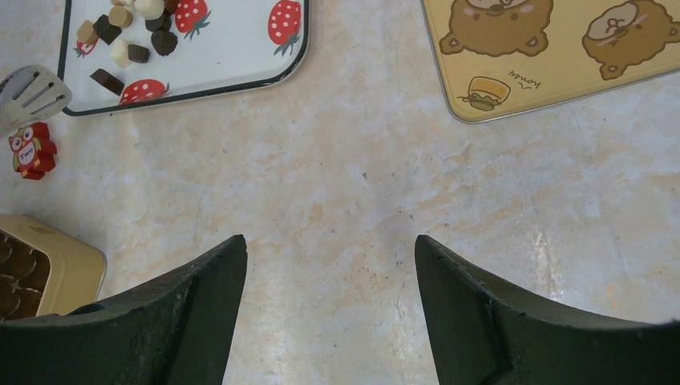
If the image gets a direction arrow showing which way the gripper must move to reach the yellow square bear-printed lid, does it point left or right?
right
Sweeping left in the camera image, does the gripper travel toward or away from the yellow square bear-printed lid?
away from
